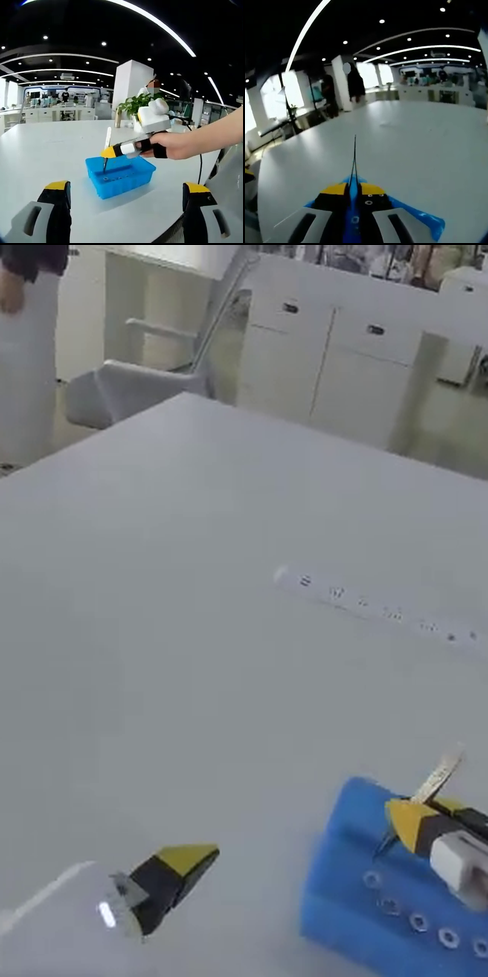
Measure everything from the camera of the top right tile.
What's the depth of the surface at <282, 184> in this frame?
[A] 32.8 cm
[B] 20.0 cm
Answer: [B]
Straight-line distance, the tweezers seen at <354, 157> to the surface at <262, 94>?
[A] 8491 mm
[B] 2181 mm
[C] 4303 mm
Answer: [C]
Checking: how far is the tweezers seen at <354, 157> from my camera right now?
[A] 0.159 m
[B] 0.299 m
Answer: [B]
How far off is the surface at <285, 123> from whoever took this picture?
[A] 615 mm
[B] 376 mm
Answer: [A]
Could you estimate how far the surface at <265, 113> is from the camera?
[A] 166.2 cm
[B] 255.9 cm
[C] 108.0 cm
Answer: [B]
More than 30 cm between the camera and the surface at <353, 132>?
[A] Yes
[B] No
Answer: [A]
